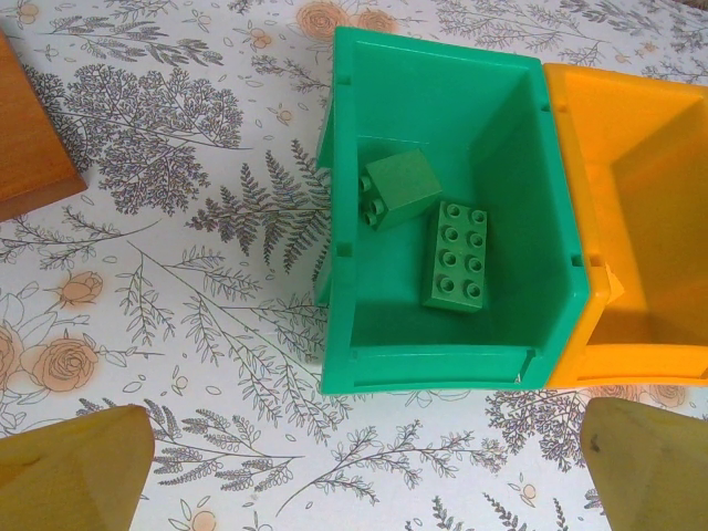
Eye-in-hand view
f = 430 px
Input: which is deeper the spot at 610,467 or the spot at 366,328
Output: spot at 366,328
Input: How far is the spot at 173,437 from where the picture was taken, in cm? Digits only.
Output: 21.4
Input: distance from camera to the spot at 454,90, in cm? Digits only.
Output: 25.4
Input: Give me the depth of the spot at 102,242. Answer in cm. Digits only.
Output: 23.8
Input: At what distance from the camera does the spot at 576,79 appear, in cm? Digits only.
Output: 24.9
Input: In this photo, does the spot at 18,288 lie less than 40 cm from the point the shot was taken from? (yes/no)
Output: Yes.
Input: how far is the spot at 18,288 from the spot at 454,90 in real life
Answer in cm. Digits only.
Output: 26.2
Input: From the spot at 173,437, how far is the spot at 610,467, in cm? Digits only.
Output: 19.8
